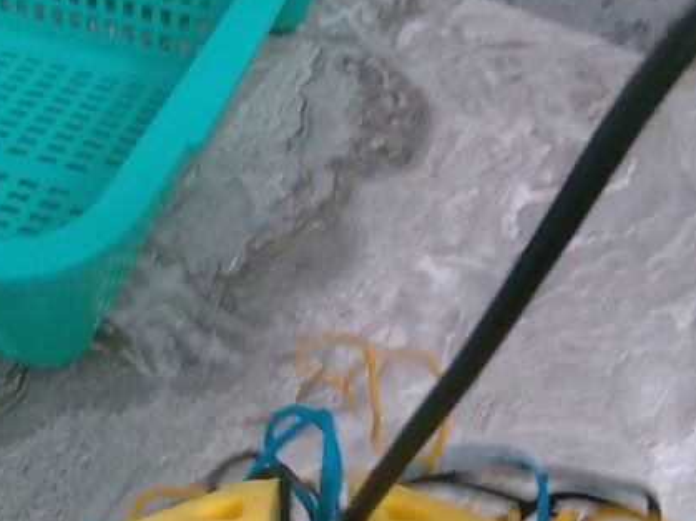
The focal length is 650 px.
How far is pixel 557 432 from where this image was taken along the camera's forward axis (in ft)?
0.857

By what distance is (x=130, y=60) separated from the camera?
1.185ft

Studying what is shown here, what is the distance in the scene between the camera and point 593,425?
266mm

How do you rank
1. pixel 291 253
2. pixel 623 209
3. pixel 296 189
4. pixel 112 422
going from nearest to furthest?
pixel 112 422 < pixel 291 253 < pixel 296 189 < pixel 623 209

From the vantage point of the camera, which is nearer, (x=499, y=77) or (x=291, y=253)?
(x=291, y=253)

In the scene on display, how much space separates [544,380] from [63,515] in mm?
191

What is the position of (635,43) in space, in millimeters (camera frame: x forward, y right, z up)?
(556, 237, 179)

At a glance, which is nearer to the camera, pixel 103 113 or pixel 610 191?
pixel 103 113

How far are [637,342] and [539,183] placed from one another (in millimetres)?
104

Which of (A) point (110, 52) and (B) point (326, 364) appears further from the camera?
(A) point (110, 52)

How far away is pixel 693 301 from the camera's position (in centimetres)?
32.3

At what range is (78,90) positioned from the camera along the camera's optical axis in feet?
1.121

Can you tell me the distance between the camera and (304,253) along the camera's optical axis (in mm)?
299

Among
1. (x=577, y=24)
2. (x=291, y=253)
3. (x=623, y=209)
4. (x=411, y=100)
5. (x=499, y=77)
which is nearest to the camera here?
(x=291, y=253)

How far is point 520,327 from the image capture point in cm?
29.3

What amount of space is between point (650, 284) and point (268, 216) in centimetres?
18.8

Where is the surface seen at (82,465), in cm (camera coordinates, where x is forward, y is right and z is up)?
(21.7, -9.1, -7.1)

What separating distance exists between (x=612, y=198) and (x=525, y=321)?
0.367 feet

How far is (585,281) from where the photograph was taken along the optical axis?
0.319 m

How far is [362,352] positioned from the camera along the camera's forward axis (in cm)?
26.9

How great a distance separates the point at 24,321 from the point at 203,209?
123 millimetres

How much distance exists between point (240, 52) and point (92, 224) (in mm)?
87

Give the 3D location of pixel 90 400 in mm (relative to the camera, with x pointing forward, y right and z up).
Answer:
(233, -95, -52)
